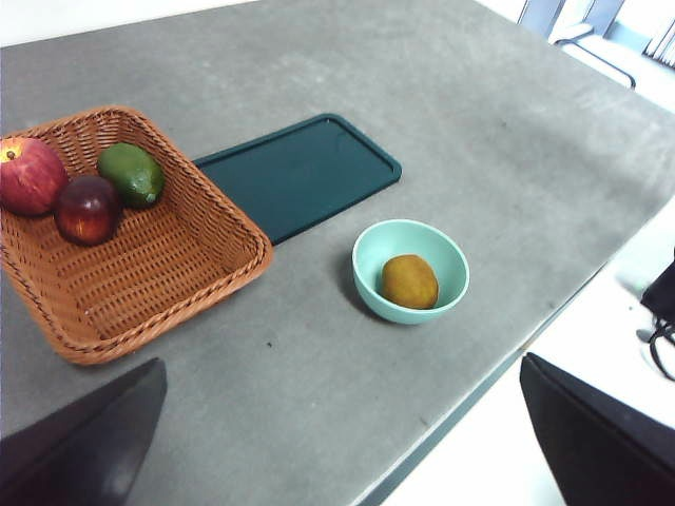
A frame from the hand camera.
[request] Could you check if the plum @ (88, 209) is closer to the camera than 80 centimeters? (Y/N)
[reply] Y
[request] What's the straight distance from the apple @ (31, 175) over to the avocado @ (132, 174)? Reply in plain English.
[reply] The avocado @ (132, 174) lies at a distance from the apple @ (31, 175) of about 8.7 centimeters.
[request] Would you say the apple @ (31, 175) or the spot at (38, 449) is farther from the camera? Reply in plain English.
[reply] For the apple @ (31, 175) versus the spot at (38, 449), the deeper object is the apple @ (31, 175).
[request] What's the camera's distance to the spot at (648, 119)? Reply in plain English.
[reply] The spot at (648, 119) sits 87.7 centimeters from the camera.
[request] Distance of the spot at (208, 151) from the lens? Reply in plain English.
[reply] The spot at (208, 151) appears at a camera distance of 62.5 centimeters.
